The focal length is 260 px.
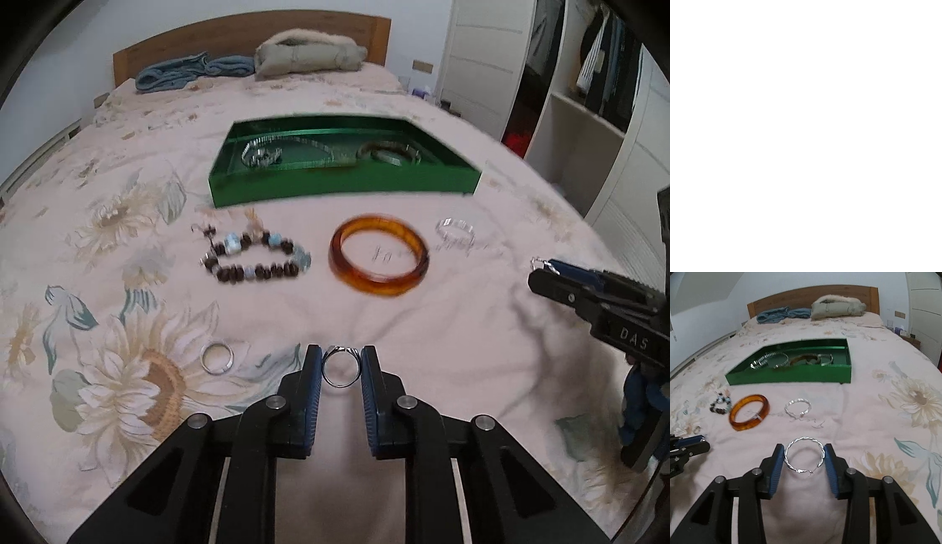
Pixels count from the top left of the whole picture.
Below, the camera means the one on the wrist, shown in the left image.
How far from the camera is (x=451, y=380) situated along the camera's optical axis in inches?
5.27

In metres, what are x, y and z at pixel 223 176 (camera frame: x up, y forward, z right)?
(0.096, 0.198, -0.104)

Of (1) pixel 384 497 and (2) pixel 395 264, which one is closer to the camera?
(1) pixel 384 497

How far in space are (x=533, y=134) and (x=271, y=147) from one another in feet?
4.613

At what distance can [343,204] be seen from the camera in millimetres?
231

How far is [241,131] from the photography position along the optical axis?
33.9cm

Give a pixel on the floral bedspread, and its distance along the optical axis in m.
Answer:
[440,335], 0.153 m

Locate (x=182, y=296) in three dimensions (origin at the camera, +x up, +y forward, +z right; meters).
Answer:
(-0.009, 0.152, -0.107)

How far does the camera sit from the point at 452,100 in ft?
4.477

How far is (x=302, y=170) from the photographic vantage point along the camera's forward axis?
21.6cm

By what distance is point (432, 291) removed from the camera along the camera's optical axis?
176 millimetres

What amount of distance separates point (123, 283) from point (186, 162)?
0.215 meters

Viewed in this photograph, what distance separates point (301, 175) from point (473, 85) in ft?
5.705

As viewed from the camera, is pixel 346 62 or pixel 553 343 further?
pixel 346 62

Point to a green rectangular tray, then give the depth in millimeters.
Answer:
[344, 182], 235 millimeters

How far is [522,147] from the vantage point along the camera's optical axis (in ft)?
3.427

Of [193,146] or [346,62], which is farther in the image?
[346,62]

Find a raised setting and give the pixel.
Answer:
(342, 370)

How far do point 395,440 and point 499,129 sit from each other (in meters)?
1.652

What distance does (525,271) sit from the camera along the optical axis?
20.1 centimetres
